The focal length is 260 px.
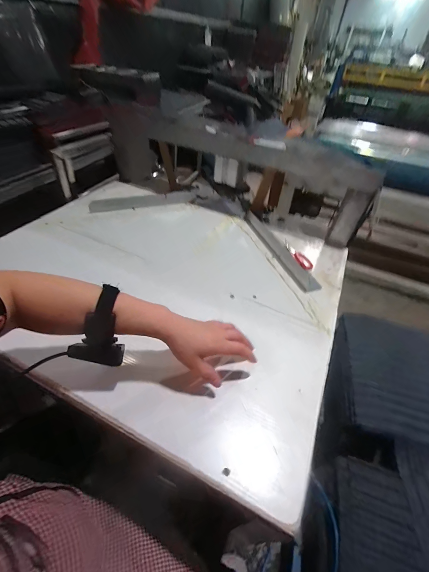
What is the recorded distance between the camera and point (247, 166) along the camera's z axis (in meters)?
0.747

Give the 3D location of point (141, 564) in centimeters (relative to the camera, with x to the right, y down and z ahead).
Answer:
(-11.8, 44.7, 42.3)

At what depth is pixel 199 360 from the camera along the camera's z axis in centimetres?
37.8

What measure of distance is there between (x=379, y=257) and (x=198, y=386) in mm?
2101

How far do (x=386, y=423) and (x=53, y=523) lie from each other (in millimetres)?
889

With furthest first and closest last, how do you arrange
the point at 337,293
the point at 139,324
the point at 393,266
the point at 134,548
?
the point at 393,266 → the point at 337,293 → the point at 134,548 → the point at 139,324

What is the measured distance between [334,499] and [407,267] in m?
1.850

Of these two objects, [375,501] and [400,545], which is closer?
[400,545]

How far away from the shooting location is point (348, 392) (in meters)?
0.876

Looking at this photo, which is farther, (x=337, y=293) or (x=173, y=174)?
(x=173, y=174)

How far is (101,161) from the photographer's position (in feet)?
4.627

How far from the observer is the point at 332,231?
0.723 m

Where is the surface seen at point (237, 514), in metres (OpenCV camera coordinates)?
(0.064, 0.647, 0.747)

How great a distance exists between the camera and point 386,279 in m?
1.825

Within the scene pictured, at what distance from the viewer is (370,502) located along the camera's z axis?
677 millimetres

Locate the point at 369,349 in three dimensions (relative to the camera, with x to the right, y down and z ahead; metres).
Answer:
(0.608, 0.247, 1.026)

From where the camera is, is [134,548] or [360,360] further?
[360,360]

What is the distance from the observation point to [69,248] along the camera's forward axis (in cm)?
71.9

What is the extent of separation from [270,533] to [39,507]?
2.644 ft

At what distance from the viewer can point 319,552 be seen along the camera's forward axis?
0.671 meters

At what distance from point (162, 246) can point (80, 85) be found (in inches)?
39.32

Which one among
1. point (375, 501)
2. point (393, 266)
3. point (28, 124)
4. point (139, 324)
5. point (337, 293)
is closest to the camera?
point (139, 324)

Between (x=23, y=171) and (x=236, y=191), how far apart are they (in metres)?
0.861
